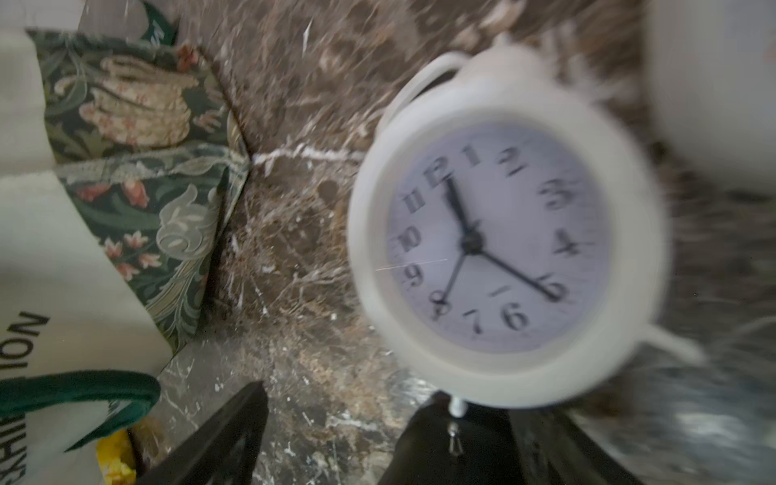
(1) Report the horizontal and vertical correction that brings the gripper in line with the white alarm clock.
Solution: Getting the TCP in line with the white alarm clock takes 34 mm to the right and 56 mm up.
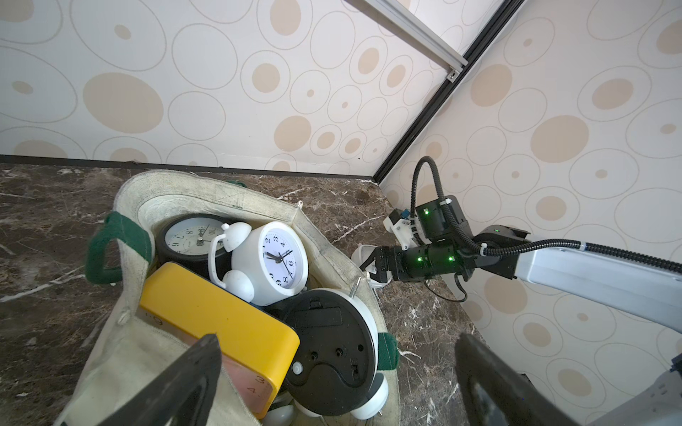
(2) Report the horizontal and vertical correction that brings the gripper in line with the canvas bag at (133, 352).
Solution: Getting the TCP in line with the canvas bag takes 128 mm to the left and 53 mm down.
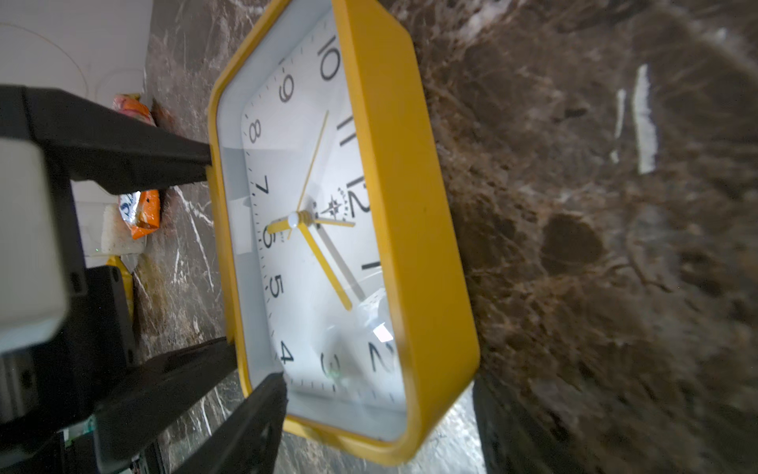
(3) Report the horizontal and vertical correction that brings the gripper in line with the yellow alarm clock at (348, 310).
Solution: Getting the TCP in line with the yellow alarm clock takes 11 mm to the left and 22 mm up.
